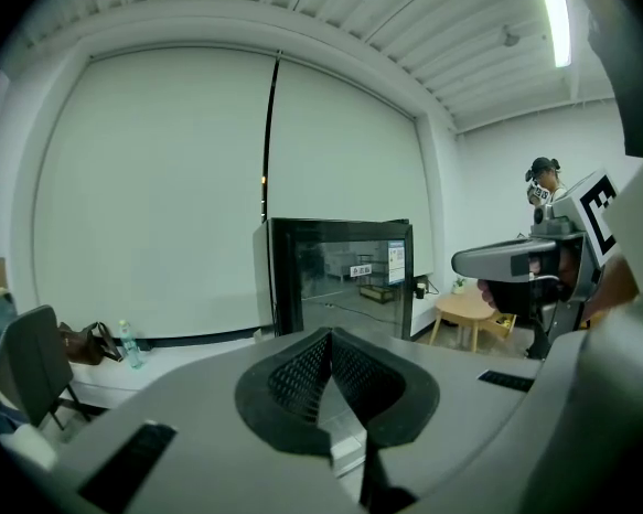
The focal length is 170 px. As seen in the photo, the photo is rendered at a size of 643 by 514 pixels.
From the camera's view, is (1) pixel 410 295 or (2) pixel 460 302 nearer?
(1) pixel 410 295

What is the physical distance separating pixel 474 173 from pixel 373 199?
2.082m

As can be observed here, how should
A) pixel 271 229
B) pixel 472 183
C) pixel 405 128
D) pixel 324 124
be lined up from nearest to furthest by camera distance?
pixel 271 229
pixel 324 124
pixel 405 128
pixel 472 183

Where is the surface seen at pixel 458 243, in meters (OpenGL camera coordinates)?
(1.668, 0.151, -1.676)

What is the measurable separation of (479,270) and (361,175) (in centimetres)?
127.6

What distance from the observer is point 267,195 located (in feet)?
3.012

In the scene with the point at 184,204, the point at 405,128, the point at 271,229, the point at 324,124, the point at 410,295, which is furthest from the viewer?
the point at 405,128

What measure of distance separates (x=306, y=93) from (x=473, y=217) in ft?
8.649

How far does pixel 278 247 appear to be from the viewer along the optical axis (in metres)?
0.261

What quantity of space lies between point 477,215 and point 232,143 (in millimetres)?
2986

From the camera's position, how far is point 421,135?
1.549 m

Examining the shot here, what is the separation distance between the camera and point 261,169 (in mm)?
874

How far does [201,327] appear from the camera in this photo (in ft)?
2.470

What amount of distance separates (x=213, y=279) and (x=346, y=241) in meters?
0.788

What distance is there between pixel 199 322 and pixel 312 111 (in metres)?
1.558

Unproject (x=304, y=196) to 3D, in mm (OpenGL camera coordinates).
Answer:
(-108, 386, -1024)

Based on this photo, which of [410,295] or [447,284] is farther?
[447,284]

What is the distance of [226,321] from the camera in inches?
32.16

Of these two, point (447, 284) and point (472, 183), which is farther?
point (472, 183)

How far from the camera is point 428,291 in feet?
5.238

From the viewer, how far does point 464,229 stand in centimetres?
178.4

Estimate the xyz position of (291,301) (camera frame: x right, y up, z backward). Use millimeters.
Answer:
(-50, -75, -274)

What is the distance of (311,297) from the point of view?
0.289 metres
